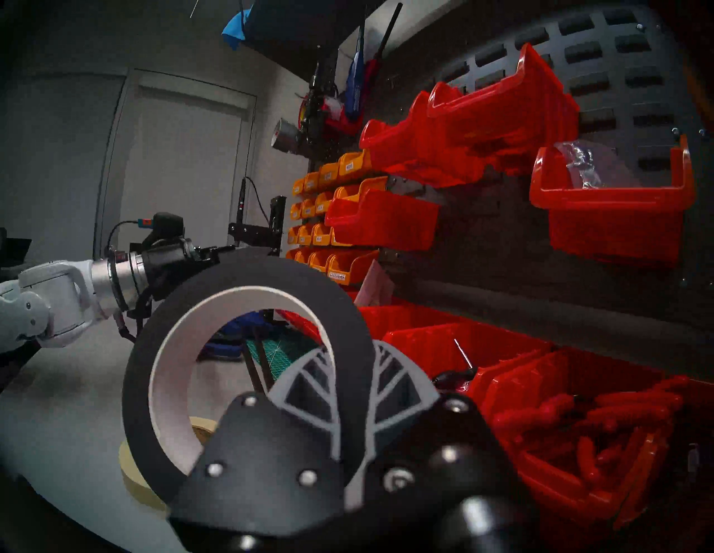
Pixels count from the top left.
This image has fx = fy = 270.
The range from the camera to pixel (373, 124) is 36.6 centimetres.
Seen from the camera, pixel (158, 40) lies at a depth of 169.8 centimetres.
Measured from the camera, pixel (125, 141) is 173.2 centimetres away.
Between pixel (284, 356) and pixel (297, 320), the one closer to the camera is pixel (297, 320).
The z-distance from the camera to pixel (574, 452) is 15.3 centimetres.
From the lens, pixel (119, 342) is about 48.2 centimetres away.
The segment joining pixel (574, 452) and pixel (158, 40) has a length of 311.1 centimetres.
